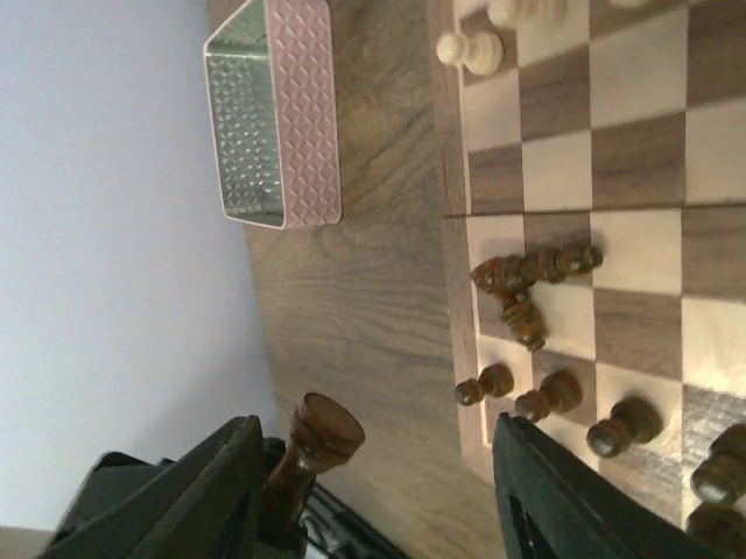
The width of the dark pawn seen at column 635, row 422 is 1.3 cm.
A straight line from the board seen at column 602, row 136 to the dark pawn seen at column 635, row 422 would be 10.0 cm long.
